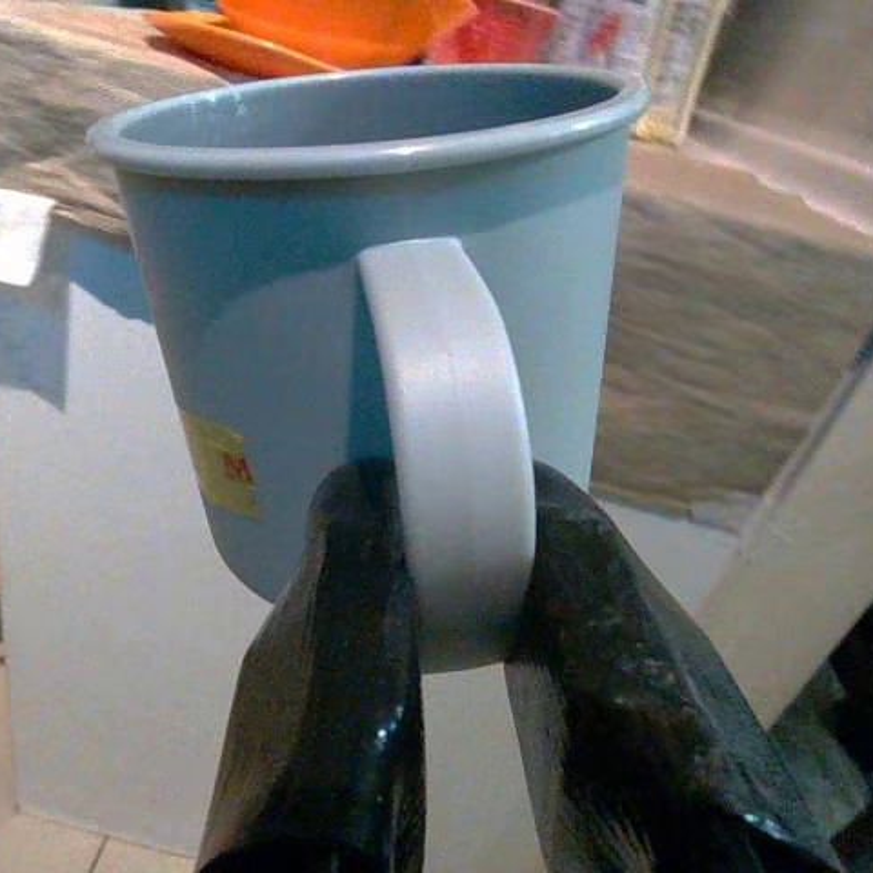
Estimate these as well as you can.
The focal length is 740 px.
Q1. Does the white handle have a width larger than 3 centimetres? (yes/no)
A1. No.

Q2. I'd like the distance from the camera to the small yellow label. Answer in cm. Roughly is fine. Write numbers in words.
A2. Twelve centimetres.

Q3. Range to the light blue mug? Answer in cm. Roughly is fine. Write numbers in words.
A3. Eight centimetres.

Q4. The white handle — depth? Answer in cm. Roughly is fine. Write numbers in words.
A4. Seven centimetres.

